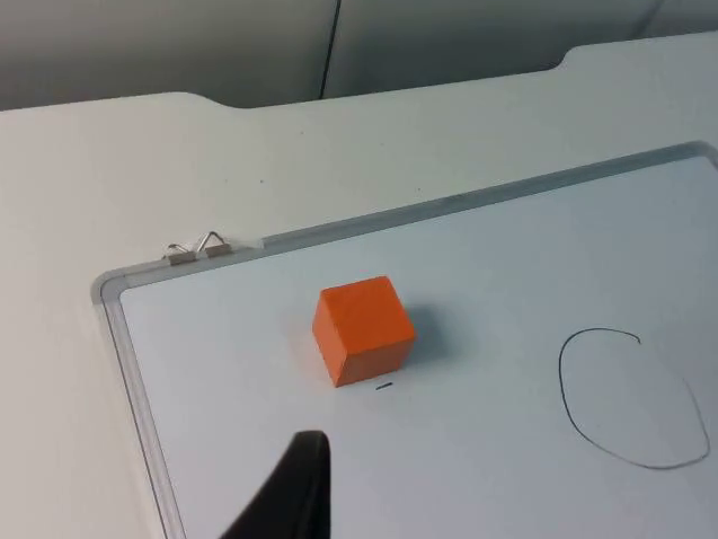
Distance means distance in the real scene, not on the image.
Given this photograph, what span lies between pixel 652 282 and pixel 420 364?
0.23 metres

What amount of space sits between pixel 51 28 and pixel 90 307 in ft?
0.82

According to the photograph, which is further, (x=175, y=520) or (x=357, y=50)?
(x=357, y=50)

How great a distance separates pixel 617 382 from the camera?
1.698ft

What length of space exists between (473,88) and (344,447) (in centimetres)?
41.1

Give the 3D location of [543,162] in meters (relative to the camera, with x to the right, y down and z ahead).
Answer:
(0.175, -0.101, 0.657)

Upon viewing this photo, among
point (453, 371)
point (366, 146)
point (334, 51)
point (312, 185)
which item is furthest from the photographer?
point (334, 51)

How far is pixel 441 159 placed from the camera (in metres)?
0.64

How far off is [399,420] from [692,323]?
269 millimetres

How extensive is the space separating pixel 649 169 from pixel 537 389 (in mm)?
287

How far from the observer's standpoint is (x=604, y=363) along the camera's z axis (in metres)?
0.53

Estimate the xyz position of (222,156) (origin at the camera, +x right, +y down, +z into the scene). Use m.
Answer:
(-0.116, -0.096, 0.590)

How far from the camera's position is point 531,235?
589mm

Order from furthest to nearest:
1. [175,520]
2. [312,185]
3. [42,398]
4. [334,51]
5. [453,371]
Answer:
[334,51]
[312,185]
[453,371]
[42,398]
[175,520]

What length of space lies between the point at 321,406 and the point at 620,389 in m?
0.23

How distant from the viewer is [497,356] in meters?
0.51

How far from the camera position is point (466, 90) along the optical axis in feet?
2.29

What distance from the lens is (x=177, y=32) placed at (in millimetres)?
616

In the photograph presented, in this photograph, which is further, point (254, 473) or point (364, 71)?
point (364, 71)

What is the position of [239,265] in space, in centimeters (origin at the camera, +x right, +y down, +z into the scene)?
(-8.9, -0.3, 51.8)

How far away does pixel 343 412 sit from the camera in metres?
0.47

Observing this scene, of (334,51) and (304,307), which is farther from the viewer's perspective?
(334,51)

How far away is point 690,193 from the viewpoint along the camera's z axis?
2.157 feet
